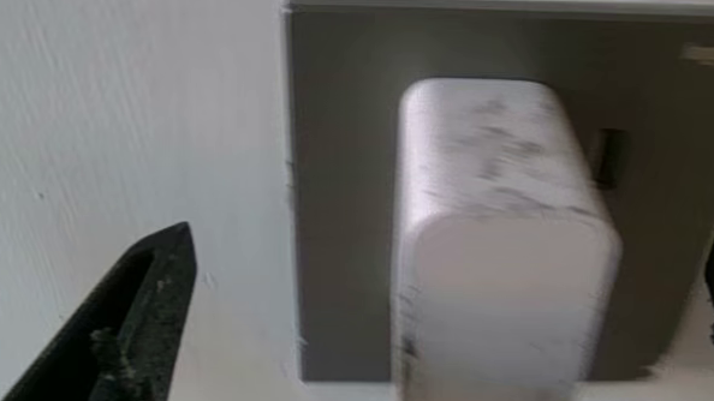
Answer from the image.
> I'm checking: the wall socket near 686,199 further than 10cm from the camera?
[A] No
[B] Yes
[B] Yes
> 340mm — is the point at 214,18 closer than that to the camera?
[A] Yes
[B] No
[A] Yes
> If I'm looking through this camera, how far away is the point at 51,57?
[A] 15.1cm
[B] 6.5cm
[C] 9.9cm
[A] 15.1cm
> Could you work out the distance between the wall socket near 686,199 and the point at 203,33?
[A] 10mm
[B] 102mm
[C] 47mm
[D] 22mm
[B] 102mm
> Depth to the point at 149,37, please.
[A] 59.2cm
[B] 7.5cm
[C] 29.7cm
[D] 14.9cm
[D] 14.9cm
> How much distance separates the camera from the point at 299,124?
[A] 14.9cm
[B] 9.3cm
[A] 14.9cm
